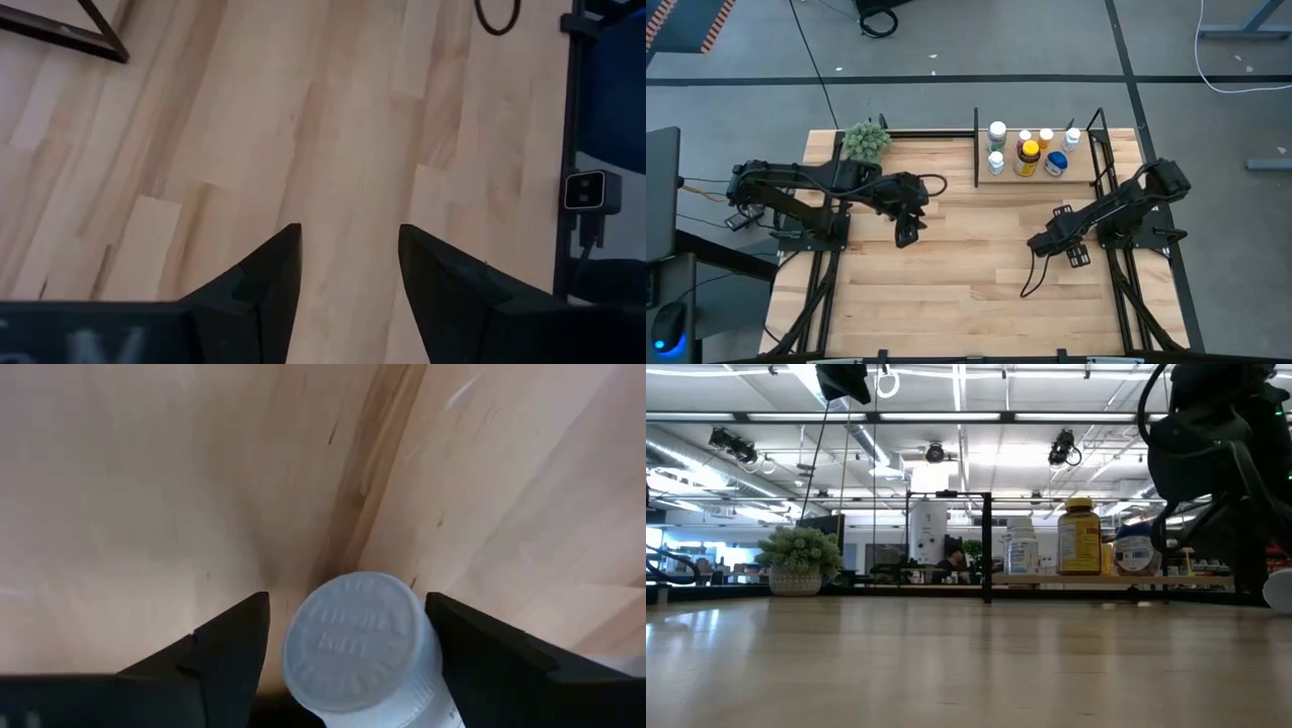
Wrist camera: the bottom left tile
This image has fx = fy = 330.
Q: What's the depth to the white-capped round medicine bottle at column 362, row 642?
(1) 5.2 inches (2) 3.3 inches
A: (2) 3.3 inches
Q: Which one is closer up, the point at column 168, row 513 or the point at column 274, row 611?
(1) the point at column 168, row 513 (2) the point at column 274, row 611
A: (1) the point at column 168, row 513
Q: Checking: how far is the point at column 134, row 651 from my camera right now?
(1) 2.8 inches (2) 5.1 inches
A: (2) 5.1 inches
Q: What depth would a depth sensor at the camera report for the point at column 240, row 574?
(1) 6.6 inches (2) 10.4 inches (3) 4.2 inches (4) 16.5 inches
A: (3) 4.2 inches
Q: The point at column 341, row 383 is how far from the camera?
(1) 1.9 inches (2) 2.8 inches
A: (2) 2.8 inches
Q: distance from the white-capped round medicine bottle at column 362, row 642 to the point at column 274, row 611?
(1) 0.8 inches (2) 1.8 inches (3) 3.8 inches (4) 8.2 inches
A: (2) 1.8 inches
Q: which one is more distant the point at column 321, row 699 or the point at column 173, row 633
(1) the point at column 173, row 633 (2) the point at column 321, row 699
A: (1) the point at column 173, row 633
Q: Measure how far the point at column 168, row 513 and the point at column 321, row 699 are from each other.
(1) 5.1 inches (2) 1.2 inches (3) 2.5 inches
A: (3) 2.5 inches
